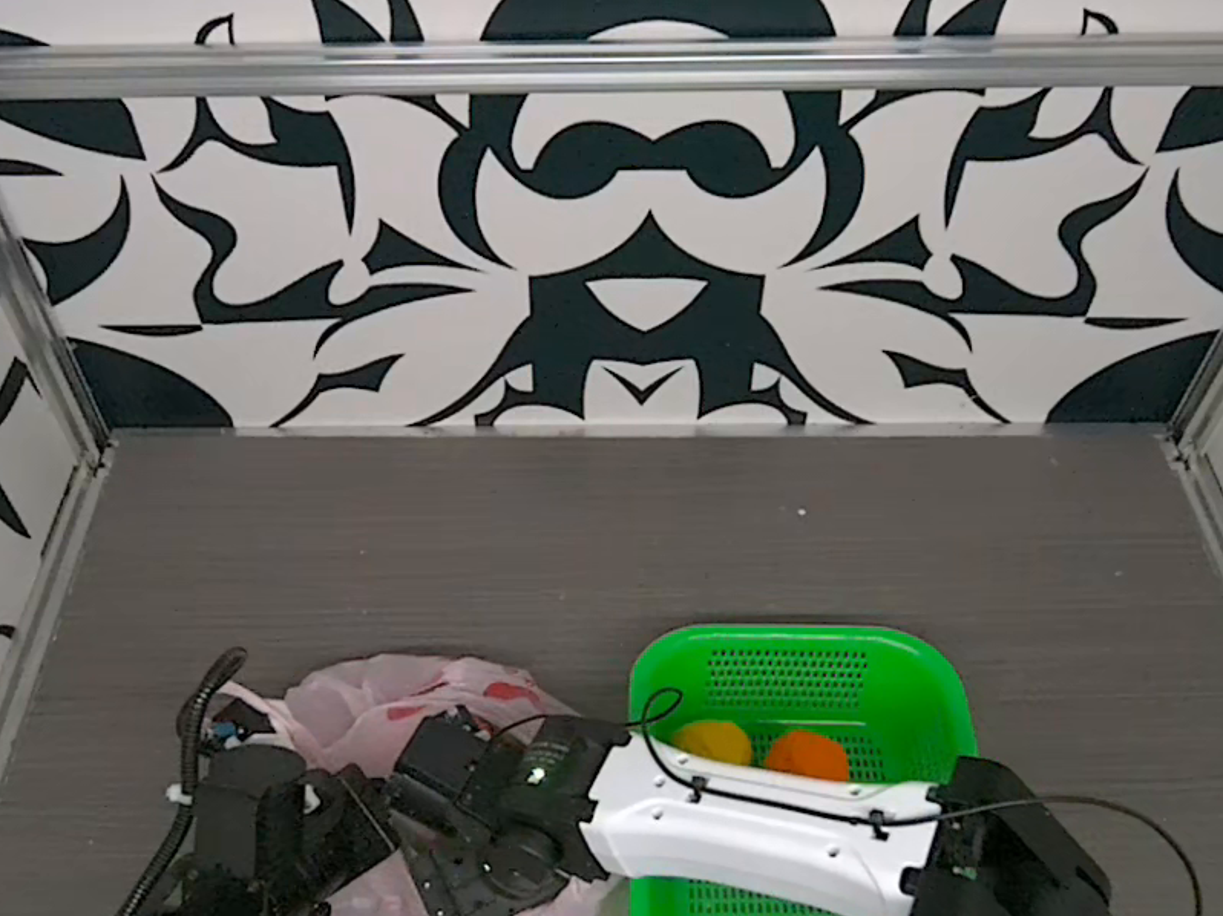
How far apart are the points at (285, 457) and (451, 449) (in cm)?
18.1
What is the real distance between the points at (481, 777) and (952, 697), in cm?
43.2
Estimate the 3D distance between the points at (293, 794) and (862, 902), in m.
0.339
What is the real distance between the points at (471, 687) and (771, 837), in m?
0.386
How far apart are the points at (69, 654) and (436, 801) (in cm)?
57.9
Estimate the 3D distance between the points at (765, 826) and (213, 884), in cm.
32.8
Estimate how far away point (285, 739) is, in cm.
81.4
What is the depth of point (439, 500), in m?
1.262
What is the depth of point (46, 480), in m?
1.249
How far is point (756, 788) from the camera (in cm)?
58.1
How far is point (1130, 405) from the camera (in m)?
1.274
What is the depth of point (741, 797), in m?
0.578
